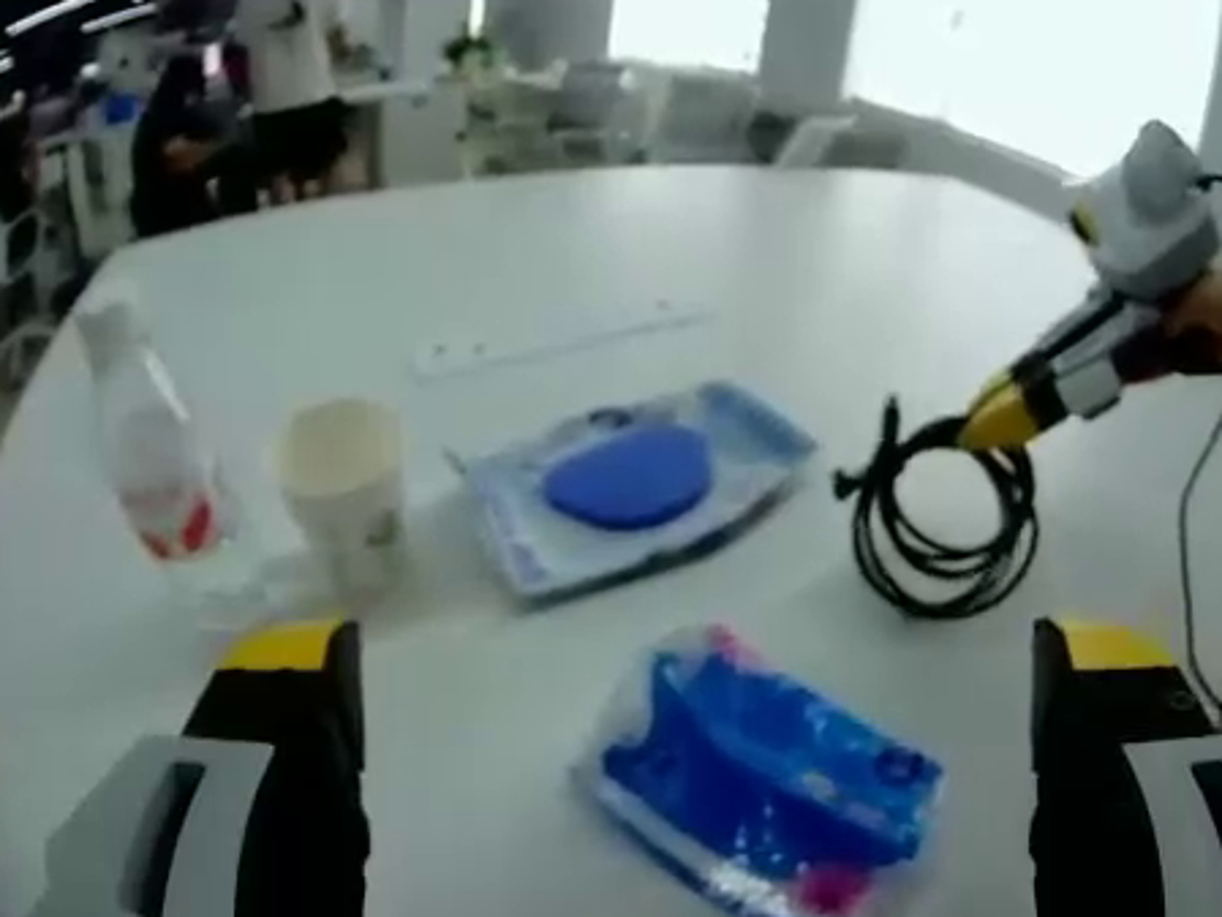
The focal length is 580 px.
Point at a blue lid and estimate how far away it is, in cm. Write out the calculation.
Location: (630, 485)
Edges: (545, 476), (711, 476)
Apparent size = 711 - 545 = 166 px
Physical size ~ 10.0 cm
Distance = focal length * physical size / apparent size = 580 * 10.0 / 166 = 34.9 cm
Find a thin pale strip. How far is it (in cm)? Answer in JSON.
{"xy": [548, 336], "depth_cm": 49.1}
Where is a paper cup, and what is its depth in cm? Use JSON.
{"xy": [349, 493], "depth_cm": 20.8}
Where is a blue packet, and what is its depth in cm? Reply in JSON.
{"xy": [766, 779], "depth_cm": 17.2}
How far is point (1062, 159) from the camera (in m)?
1.829
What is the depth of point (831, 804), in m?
0.164
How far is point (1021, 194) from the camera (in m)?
2.013
